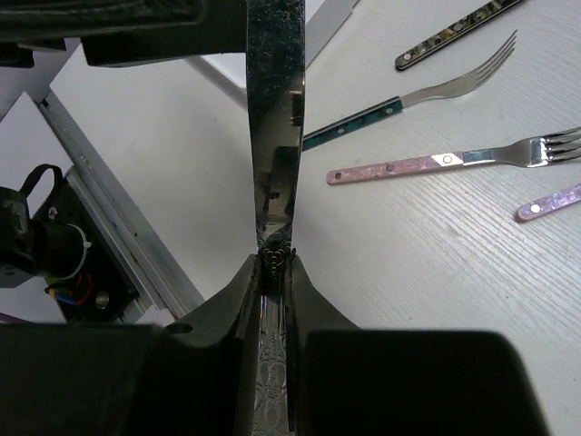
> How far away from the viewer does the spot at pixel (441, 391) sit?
0.031 meters
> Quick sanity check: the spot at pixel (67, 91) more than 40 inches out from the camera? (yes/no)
no
